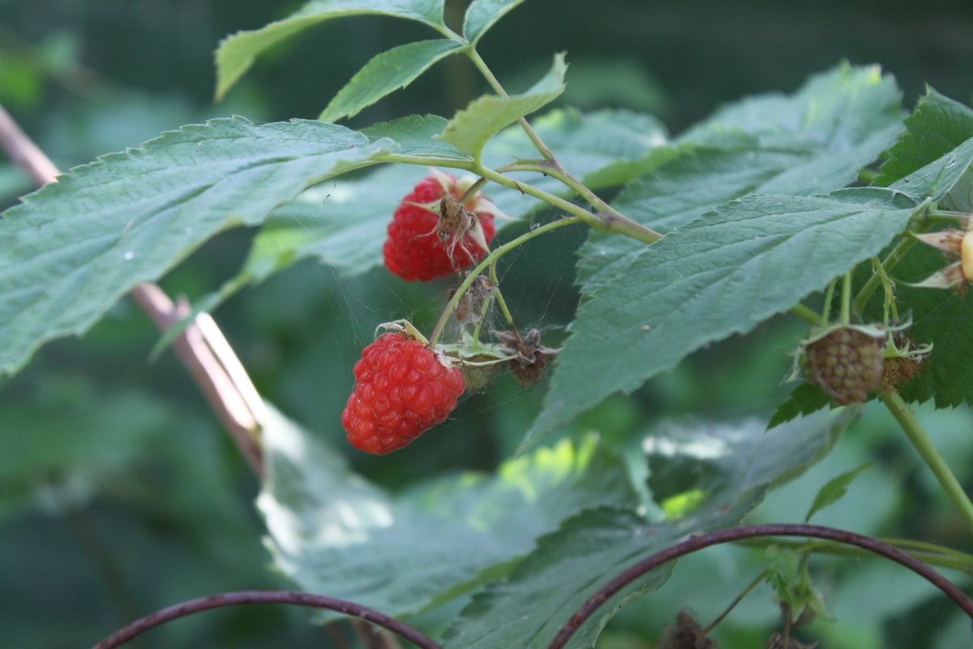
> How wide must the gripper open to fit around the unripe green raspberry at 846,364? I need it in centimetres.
roughly 1.2 cm
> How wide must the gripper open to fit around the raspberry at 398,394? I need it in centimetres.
roughly 1.6 cm
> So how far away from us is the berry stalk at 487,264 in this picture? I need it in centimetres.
roughly 20.9 cm
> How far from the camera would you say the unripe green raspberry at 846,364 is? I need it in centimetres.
roughly 19.1 cm
